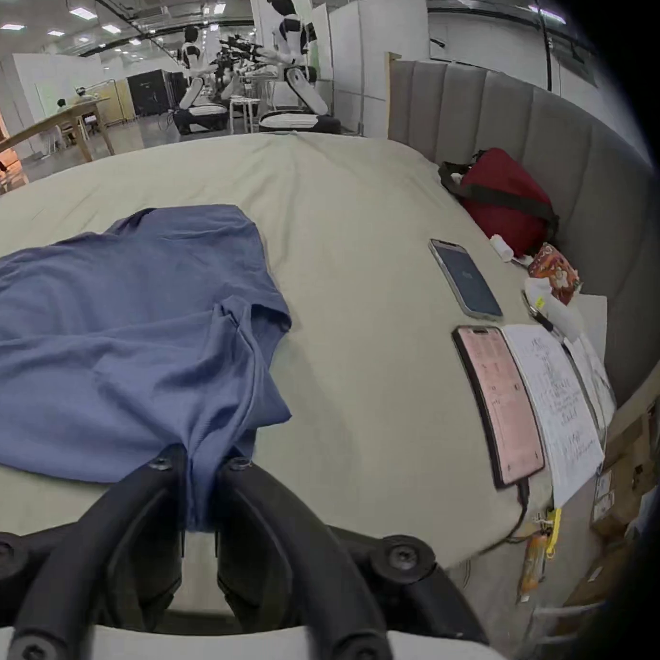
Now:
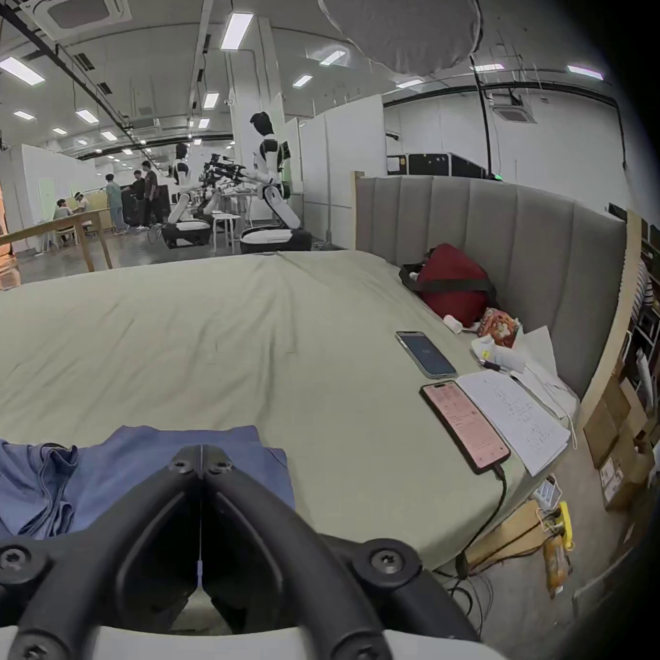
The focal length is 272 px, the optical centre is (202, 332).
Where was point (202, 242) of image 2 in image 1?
[218, 127]
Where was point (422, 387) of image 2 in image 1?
[456, 328]
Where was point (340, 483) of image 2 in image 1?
[296, 475]
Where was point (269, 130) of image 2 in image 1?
[290, 10]
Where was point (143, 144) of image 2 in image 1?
[152, 34]
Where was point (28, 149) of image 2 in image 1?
[21, 58]
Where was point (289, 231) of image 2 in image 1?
[315, 116]
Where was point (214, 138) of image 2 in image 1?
[232, 23]
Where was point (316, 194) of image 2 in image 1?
[347, 82]
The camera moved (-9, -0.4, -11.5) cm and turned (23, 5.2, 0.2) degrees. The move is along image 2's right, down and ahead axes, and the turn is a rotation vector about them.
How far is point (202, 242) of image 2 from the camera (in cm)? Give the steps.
Match in image 1: (218, 127)
Lens distortion: too large to triangulate
Depth by eye ≈ 381.9 cm
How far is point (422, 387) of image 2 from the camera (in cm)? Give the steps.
Match in image 1: (456, 328)
Lens distortion: too large to triangulate
Depth by eye ≈ 31.3 cm
